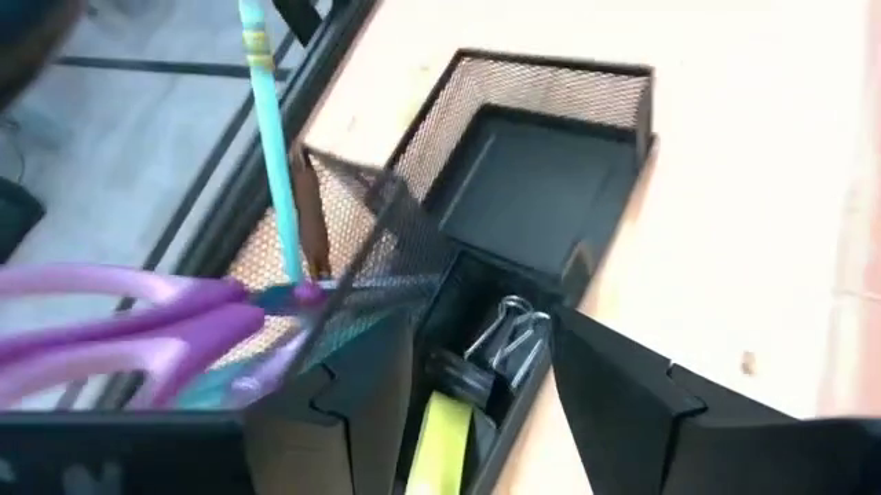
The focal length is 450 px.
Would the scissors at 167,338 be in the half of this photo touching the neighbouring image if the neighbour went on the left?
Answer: yes
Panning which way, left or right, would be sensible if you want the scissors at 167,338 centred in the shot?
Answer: left
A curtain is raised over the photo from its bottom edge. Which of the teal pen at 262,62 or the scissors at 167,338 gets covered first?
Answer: the scissors
